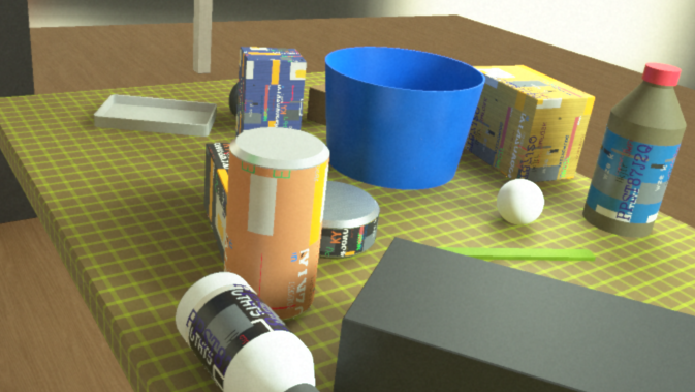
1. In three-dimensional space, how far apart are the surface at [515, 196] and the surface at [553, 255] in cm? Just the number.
7
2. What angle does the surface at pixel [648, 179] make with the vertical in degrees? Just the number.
0
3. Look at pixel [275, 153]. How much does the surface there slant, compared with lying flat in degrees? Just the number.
0
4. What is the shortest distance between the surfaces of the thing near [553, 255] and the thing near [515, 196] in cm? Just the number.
4
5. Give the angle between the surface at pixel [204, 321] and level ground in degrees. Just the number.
52
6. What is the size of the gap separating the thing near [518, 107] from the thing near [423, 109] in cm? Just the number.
3
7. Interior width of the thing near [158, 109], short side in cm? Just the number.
8
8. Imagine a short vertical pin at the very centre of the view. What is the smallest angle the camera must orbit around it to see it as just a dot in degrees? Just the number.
65
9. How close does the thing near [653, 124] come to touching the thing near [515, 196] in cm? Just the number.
6
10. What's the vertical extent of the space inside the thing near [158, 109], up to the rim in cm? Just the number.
1
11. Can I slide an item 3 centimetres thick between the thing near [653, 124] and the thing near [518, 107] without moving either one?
yep
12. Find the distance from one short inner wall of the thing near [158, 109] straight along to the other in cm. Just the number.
12
